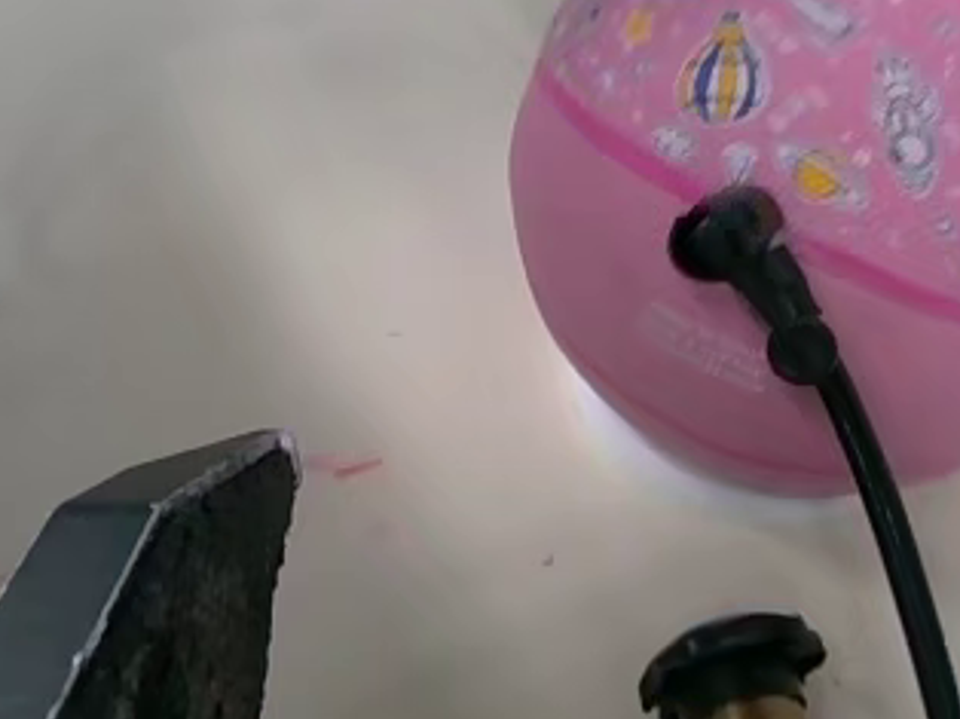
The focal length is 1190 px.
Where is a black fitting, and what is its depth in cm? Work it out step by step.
Location: (741, 659)
Edge pixels: (639, 694), (821, 643)
Size in pixels = sqrt((821 - 639)**2 + (694 - 643)**2) = 189 px
True size ~ 4.8 cm
Distance from the camera = focal length * true size / size in pixels = 1190 * 4.8 / 189 = 30.2 cm
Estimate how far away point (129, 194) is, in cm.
42.4
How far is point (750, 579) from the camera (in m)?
0.346
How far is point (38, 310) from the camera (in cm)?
38.1
